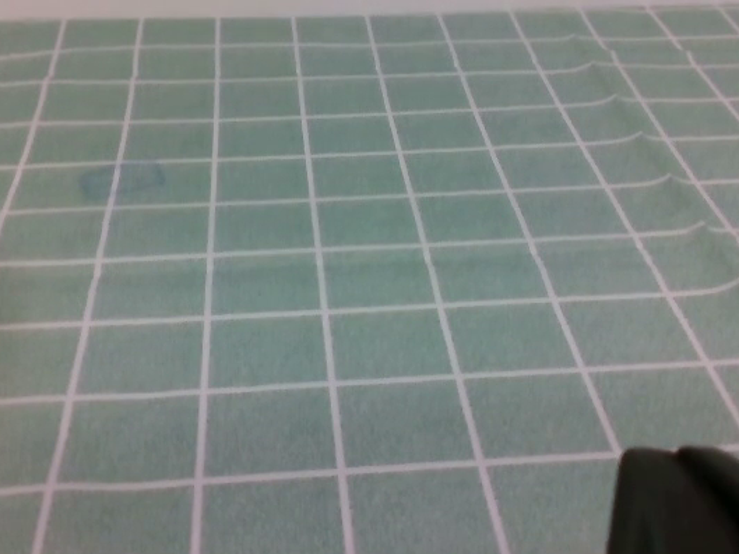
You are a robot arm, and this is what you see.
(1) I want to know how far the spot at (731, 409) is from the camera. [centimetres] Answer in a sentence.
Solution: I'd say 29.3 cm.
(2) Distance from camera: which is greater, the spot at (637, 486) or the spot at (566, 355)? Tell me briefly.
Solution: The spot at (566, 355).
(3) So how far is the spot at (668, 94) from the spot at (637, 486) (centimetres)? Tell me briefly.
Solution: Estimated: 38.0 cm.
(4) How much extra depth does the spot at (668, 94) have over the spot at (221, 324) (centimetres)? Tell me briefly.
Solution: Close to 13.2 cm.
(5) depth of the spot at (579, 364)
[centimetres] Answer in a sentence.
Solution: That's 30.5 cm.
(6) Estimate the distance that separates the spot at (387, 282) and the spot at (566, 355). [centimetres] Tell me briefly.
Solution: 7.3 cm or so.
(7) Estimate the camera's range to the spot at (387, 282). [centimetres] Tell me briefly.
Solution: Looks like 33.3 cm.
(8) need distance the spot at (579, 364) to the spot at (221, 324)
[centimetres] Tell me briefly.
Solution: Around 13.0 cm, point to point.
